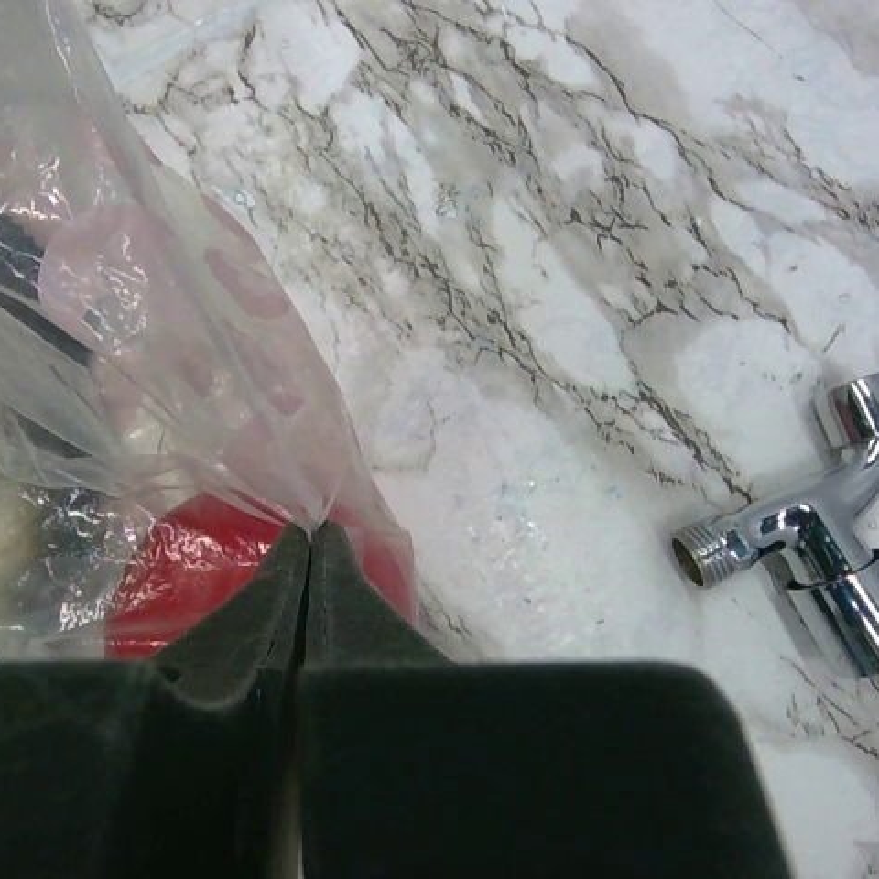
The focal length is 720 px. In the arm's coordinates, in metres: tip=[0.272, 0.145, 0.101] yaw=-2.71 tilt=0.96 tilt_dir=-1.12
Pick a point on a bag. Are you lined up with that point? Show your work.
Bag: at (70, 407)
Spot straight below the gripper: (338, 527)
Error right in the picture: about -0.082 m
Error up in the picture: about 0.039 m
Picture right, in the arm's axes = (cos(yaw), sin(yaw)) = (cos(-2.71), sin(-2.71)) = (-0.908, -0.418)
Picture up, in the arm's axes = (-sin(yaw), cos(yaw)) = (0.418, -0.908)
Move = error right * picture right + error up * picture up = -0.082 * (-0.908, -0.418) + 0.039 * (0.418, -0.908) = (0.091, -0.001) m
Target = tip + move = (0.272, 0.145) + (0.091, -0.001) = (0.363, 0.144) m
Length of the move = sqrt(0.091^2 + (-0.001)^2) = 0.091 m
Lined up (within 0.02 m)? 0.091 >= 0.02, so no
